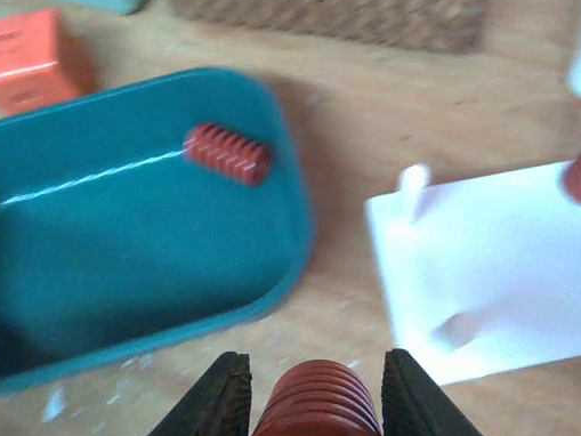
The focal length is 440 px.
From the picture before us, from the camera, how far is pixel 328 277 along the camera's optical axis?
0.940 feet

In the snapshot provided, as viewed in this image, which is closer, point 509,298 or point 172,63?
point 509,298

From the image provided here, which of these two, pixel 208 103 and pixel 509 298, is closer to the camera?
pixel 509 298

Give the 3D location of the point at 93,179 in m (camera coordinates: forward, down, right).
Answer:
(0.333, -0.028, -0.145)

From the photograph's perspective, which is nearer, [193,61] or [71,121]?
[71,121]

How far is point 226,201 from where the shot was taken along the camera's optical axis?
0.31m

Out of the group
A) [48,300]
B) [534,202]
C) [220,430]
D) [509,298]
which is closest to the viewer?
[220,430]

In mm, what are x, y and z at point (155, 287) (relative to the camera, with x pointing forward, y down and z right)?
(294, 45, -88)

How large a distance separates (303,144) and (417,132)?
8.5cm

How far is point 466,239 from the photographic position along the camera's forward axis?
272 millimetres

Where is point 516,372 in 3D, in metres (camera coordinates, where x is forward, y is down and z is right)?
(0.251, 0.091, 0.132)

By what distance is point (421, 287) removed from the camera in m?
0.26

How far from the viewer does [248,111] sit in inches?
11.67

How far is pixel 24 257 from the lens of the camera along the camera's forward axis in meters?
0.31

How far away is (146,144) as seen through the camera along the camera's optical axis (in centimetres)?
32.4

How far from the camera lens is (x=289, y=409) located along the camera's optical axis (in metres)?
0.08

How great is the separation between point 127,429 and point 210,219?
13.8 centimetres

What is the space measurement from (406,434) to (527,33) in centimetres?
37.9

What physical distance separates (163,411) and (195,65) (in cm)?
26.4

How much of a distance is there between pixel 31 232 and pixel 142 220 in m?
0.08

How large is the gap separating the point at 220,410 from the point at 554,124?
0.33m

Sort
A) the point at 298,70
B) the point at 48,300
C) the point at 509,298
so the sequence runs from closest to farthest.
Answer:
the point at 509,298 < the point at 48,300 < the point at 298,70

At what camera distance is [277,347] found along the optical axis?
0.893ft
